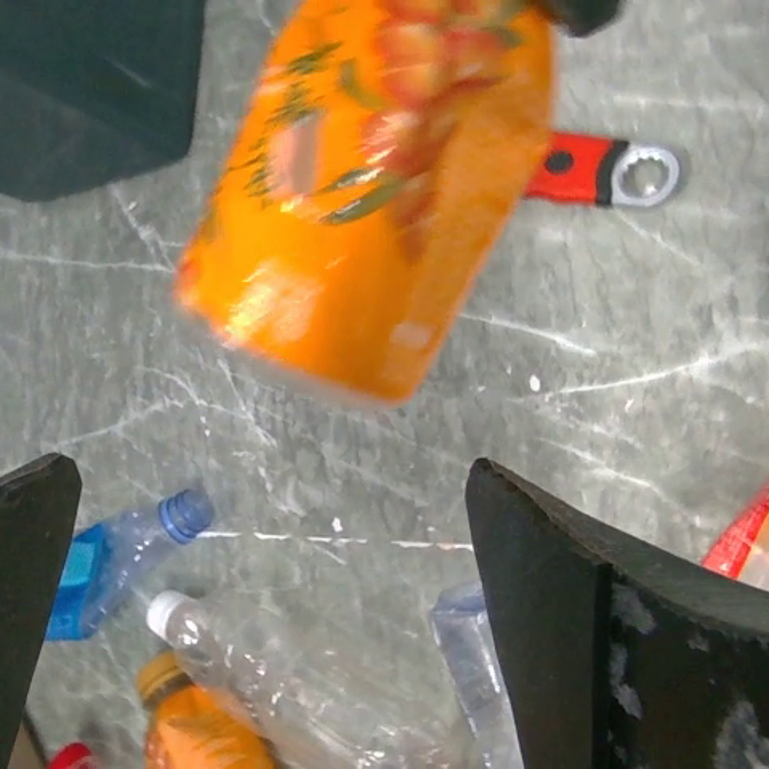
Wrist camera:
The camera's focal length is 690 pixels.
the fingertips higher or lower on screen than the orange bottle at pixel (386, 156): lower
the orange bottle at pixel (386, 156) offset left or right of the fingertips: right: 2.2 cm
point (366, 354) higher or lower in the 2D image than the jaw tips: higher
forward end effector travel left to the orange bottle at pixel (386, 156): 3.0 cm
